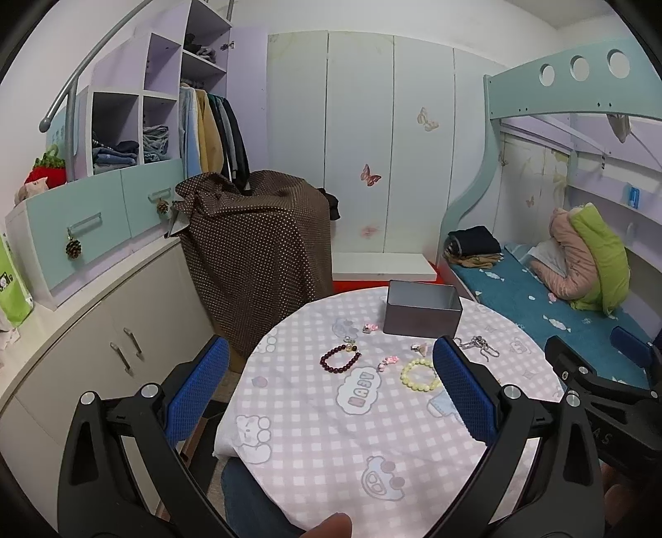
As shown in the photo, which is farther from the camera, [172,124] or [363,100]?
[363,100]

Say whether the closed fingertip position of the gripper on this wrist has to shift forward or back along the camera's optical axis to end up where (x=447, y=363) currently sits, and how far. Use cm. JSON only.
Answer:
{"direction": "back", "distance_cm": 3.6}

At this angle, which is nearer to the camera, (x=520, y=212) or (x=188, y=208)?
(x=188, y=208)

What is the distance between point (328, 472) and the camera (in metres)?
0.226

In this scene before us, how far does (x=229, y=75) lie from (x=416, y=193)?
137.0cm

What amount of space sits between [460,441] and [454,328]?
0.222m

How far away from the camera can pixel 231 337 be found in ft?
3.463

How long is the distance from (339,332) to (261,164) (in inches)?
49.06

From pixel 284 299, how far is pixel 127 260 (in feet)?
1.880

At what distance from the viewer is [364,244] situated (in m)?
1.636

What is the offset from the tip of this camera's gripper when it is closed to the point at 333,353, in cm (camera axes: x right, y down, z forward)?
(0.4, 11.4, 28.9)

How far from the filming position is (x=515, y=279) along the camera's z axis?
1.183 m

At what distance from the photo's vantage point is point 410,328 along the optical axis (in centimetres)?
44.7

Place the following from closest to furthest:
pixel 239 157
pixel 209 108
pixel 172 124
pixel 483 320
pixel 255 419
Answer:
pixel 255 419 → pixel 483 320 → pixel 172 124 → pixel 209 108 → pixel 239 157

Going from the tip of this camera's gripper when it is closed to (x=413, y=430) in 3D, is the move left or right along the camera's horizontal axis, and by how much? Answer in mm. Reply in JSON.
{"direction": "right", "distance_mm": 109}

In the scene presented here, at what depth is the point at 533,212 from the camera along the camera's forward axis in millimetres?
1416

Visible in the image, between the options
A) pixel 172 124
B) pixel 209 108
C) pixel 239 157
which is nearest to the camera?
pixel 172 124

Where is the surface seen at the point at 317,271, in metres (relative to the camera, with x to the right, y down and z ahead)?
(-0.055, 0.019, 1.047)

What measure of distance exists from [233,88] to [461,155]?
1.453 m

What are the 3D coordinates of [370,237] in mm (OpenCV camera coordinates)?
(248, -187, 1613)

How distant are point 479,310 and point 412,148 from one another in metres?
1.180

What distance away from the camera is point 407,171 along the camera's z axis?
142.3cm

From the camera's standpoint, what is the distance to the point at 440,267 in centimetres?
156.8

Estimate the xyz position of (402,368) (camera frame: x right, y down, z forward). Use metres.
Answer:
(0.116, 0.167, 0.381)

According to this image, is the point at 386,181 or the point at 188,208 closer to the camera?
the point at 188,208

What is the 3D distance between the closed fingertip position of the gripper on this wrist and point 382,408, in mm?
256

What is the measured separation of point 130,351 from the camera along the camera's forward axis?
0.538m
